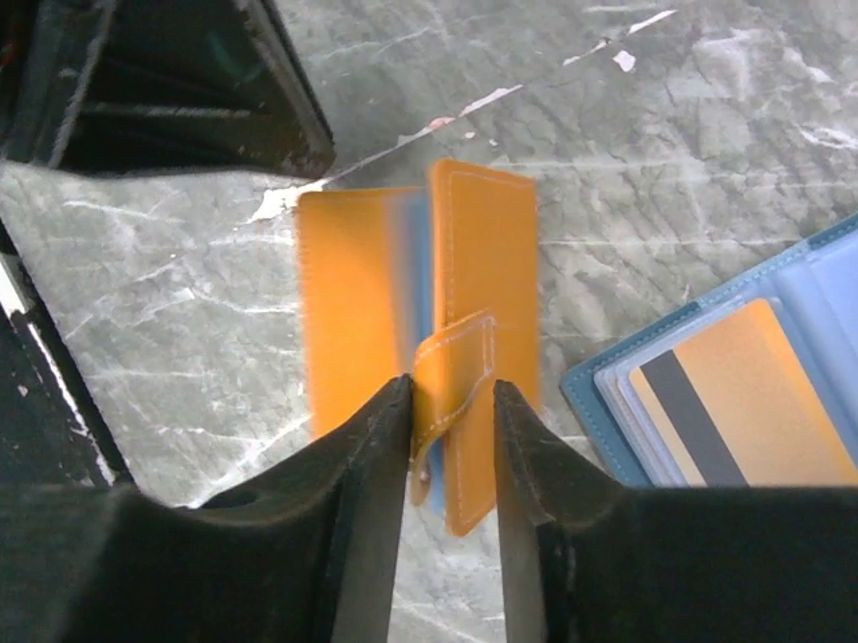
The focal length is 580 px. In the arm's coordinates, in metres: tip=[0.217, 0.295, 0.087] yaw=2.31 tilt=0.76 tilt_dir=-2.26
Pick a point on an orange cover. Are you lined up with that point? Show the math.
Orange cover: pixel (480, 347)
Spot straight below the gripper: (450, 391)
Error right in the image ≈ 0.005 m
Error up in the image ≈ 0.009 m
Image right, in the arm's axes = (cos(yaw), sin(yaw)) = (cos(2.31), sin(2.31)) = (-0.674, 0.739)
Image up, in the arm's axes = (-sin(yaw), cos(yaw)) = (-0.739, -0.674)
Move = error right * image right + error up * image up = 0.005 * (-0.674, 0.739) + 0.009 * (-0.739, -0.674) = (-0.010, -0.002) m
Goal = tip + move = (0.217, 0.295) + (-0.010, -0.002) = (0.207, 0.293) m
Distance to move = sqrt((-0.010)^2 + (-0.002)^2) = 0.010 m
Lined up (within 0.02 m)? 0.010 < 0.02, so yes
